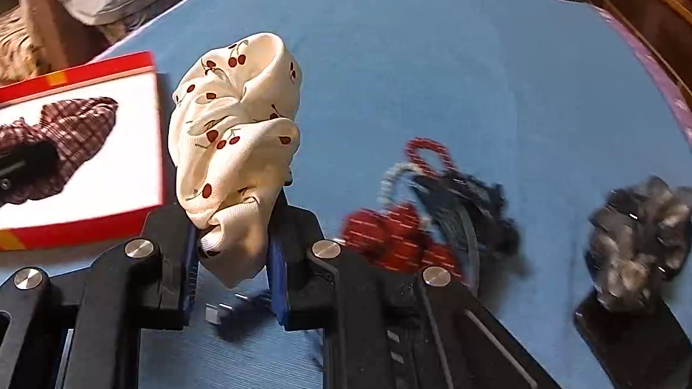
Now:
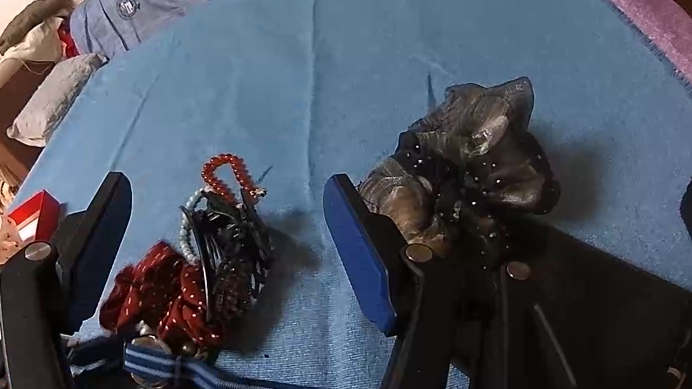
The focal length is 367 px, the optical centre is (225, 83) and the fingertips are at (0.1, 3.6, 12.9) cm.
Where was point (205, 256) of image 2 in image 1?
[469, 233]
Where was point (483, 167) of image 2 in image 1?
[666, 234]
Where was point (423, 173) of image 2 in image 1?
[636, 225]
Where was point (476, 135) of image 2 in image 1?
[667, 211]
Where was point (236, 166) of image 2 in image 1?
[445, 158]
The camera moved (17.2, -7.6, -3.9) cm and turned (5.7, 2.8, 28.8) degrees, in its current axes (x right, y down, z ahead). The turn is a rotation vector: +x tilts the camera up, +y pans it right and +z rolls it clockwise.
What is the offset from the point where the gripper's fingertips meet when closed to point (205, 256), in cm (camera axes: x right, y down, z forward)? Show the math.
Match in image 1: (469, 233)
Lens distortion: too large to triangulate
Estimated depth ≈ 20.3 cm
Right of the camera ≈ -1.2 cm
Down from the camera ≈ 10.4 cm
Offset = (right, down, depth) − fingertips = (-1.2, 10.4, 20.3) − (0.1, 3.6, 12.9) = (-1.3, 6.8, 7.4) cm
If I closed now, would that point be between the fingertips? no
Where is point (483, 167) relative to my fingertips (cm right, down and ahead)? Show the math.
Match in image 1: (666, 234)
Lens distortion: too large to triangulate
Estimated depth ≈ 12.1 cm
Right of the camera ≈ 10.7 cm
Down from the camera ≈ 3.5 cm
Offset = (right, down, depth) − fingertips = (10.7, 3.5, 12.1) − (0.1, 3.6, 12.9) = (10.6, -0.1, -0.8) cm
If I closed now, would that point be between the fingertips? no
